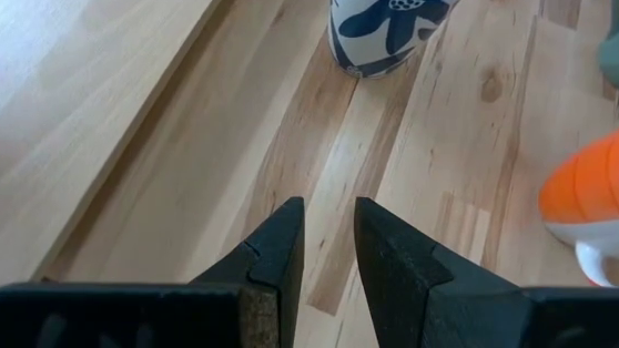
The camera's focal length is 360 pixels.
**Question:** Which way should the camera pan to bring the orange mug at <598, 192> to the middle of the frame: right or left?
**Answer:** right

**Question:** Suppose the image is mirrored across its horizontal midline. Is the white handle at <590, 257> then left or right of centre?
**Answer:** right

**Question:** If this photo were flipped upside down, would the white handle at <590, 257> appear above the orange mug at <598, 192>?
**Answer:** yes

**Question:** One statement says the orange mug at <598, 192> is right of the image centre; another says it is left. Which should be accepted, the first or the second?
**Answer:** the first

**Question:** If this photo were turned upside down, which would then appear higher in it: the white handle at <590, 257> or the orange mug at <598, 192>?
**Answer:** the white handle

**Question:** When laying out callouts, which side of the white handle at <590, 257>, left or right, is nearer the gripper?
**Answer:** left

